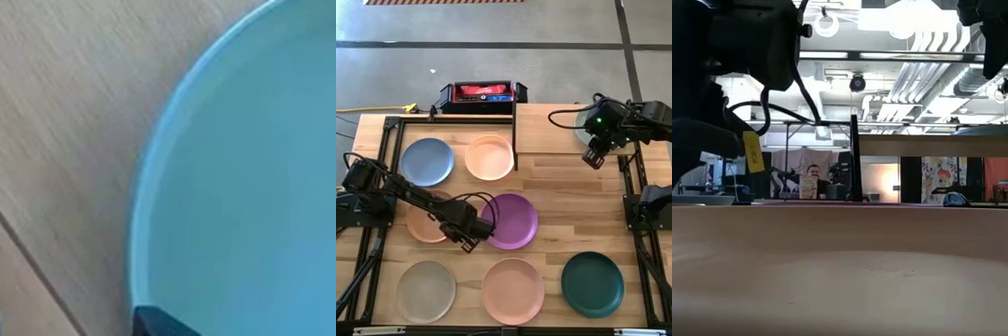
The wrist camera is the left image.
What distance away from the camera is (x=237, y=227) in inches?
8.95

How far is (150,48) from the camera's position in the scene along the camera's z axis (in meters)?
0.225

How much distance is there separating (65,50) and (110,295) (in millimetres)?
79

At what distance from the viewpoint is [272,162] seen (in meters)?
0.234

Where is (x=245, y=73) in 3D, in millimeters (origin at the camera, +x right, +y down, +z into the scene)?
(23, -30, 231)

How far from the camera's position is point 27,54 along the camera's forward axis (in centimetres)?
21.0

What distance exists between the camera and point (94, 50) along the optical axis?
0.218 metres

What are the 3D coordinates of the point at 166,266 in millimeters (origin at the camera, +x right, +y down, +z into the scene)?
(-1, 31, 214)

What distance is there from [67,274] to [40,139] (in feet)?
0.141

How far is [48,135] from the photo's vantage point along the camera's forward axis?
209 millimetres

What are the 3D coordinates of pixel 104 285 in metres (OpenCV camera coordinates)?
(-0.020, 0.037, 0.210)

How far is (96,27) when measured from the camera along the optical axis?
220mm

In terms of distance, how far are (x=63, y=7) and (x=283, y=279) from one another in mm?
113

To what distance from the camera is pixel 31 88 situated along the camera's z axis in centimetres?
20.9

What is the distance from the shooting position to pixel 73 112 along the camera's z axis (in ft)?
0.700
